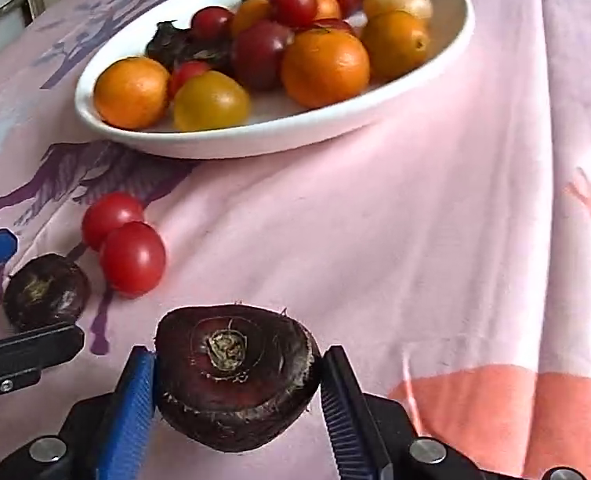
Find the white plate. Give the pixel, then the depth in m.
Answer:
[460,17], 0.244 m

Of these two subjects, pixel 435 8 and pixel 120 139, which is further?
pixel 435 8

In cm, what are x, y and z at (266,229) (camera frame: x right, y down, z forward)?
(-1.3, -0.4, 21.0)

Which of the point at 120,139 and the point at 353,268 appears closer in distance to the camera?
the point at 353,268

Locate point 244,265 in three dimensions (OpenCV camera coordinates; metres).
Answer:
(-0.021, 0.011, 0.199)

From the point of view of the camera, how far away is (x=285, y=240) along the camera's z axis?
0.667ft

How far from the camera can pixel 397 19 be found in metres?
0.232

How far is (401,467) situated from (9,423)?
0.166 m

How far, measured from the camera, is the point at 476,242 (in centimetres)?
17.6

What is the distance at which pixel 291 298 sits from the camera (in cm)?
18.2

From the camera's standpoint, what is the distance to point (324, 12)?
0.286 meters

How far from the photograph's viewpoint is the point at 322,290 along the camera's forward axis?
0.181 m

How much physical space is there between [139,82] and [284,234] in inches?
4.91

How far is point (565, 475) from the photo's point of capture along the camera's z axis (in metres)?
0.069

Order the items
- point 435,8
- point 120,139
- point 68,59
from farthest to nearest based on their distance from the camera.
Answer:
point 68,59 → point 435,8 → point 120,139

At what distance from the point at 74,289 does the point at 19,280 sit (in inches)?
1.16

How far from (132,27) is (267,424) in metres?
0.333

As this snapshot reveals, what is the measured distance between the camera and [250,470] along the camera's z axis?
0.449 ft
